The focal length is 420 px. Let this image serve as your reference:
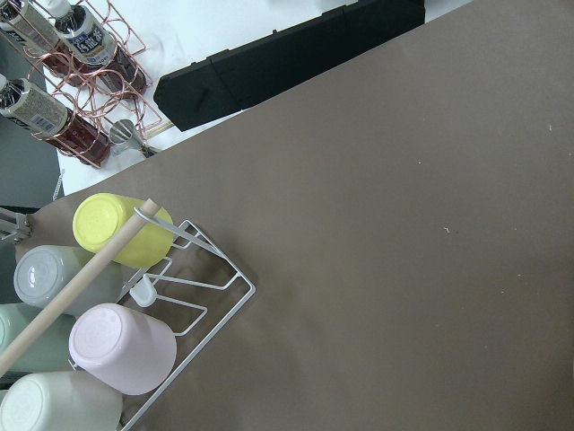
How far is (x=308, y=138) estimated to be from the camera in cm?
54.2

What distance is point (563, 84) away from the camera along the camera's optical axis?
1.574 ft

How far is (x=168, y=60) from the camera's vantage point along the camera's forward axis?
778 millimetres

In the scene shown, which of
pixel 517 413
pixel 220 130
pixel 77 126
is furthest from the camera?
pixel 77 126

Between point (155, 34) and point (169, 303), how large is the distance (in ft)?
1.818

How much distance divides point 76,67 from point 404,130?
21.70 inches

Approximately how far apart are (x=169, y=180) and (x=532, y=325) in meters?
0.465

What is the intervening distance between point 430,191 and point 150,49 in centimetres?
60.7

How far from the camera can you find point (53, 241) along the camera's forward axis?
0.587 m

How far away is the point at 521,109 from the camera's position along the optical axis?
48.4cm

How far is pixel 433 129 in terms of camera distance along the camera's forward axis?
0.503 meters

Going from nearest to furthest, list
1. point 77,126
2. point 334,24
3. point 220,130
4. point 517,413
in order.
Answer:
point 517,413 → point 334,24 → point 220,130 → point 77,126

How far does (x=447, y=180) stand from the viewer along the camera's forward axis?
1.576 feet

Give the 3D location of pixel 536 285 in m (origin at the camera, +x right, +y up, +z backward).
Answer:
(0.255, -0.070, -0.426)

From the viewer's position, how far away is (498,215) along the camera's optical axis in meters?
0.455

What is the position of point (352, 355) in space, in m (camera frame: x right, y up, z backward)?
(0.071, -0.148, -0.450)

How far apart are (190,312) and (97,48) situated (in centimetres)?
43.3

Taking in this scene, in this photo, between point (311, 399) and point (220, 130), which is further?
point (220, 130)

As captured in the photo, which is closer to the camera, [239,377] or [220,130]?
[239,377]

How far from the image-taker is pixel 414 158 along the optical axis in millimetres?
498

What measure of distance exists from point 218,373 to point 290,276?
13.9cm

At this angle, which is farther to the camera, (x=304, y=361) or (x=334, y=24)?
(x=334, y=24)

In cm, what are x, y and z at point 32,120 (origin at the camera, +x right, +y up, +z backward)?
(-37.2, 14.1, -60.7)
